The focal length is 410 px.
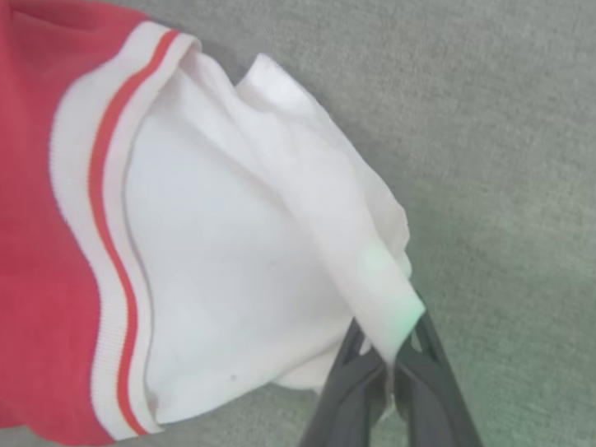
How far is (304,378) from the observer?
5.29 inches

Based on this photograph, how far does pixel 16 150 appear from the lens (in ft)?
0.51

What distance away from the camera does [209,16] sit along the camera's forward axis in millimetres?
171

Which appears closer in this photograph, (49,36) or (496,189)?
(496,189)

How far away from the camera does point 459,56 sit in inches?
5.86

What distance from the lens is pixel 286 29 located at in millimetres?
164

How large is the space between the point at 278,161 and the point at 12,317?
10.6 cm

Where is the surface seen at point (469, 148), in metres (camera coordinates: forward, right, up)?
(0.141, 0.062, 0.027)

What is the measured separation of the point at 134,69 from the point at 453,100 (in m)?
0.11

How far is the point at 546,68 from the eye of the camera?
0.14 metres

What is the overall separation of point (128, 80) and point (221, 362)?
0.331 feet

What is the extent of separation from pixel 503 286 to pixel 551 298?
1.7 centimetres

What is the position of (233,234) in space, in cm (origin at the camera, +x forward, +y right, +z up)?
(14.0, -2.0, -0.4)

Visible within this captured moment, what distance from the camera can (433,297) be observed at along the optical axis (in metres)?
0.13

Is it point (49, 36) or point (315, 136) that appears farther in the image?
point (49, 36)

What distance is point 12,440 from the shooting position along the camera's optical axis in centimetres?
16.7

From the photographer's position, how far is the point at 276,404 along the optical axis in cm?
14.2

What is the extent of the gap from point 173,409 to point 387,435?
0.07 metres

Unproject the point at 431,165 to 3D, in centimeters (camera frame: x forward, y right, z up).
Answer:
(14.2, 4.8, 2.1)

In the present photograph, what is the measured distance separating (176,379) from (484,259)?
111mm
